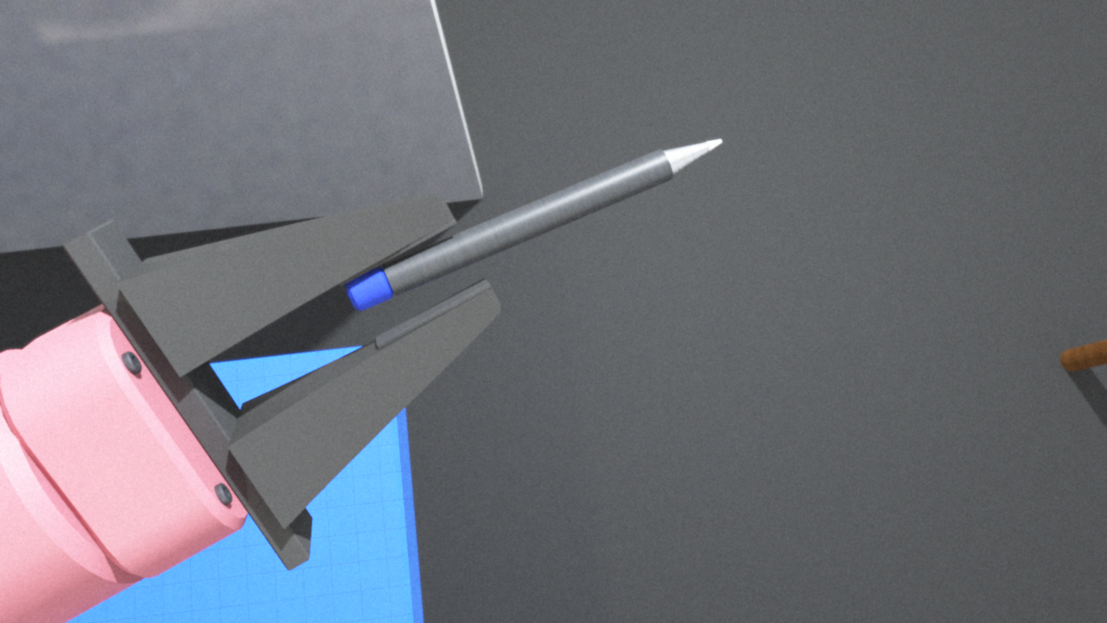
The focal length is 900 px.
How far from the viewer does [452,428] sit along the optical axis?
3.693 ft

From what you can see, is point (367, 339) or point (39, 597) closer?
point (39, 597)

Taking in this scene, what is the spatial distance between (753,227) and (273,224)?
629 mm

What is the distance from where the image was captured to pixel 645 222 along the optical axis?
1.175 meters

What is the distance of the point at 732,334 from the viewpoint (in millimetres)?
1146

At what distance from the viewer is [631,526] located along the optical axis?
43.39 inches

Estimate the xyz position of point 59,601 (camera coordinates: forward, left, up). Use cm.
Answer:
(18.5, 10.2, -6.0)

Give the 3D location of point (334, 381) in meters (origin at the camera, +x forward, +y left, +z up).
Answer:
(0.203, 0.050, -0.016)

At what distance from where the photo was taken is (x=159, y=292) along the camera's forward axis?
18.6cm

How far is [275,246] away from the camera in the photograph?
0.195 metres

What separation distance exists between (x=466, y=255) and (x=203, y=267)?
57 mm

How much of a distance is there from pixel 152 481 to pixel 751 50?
116.1cm

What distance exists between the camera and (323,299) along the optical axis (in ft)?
3.799

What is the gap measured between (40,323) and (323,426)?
1.128 m

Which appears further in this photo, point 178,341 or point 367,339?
point 367,339

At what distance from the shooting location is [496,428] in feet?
3.693

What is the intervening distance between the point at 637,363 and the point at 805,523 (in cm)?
28.3

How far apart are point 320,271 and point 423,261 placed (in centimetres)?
2.3

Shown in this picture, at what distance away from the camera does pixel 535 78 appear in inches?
47.78

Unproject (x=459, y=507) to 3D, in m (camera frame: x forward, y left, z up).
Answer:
(1.107, 0.117, -0.242)
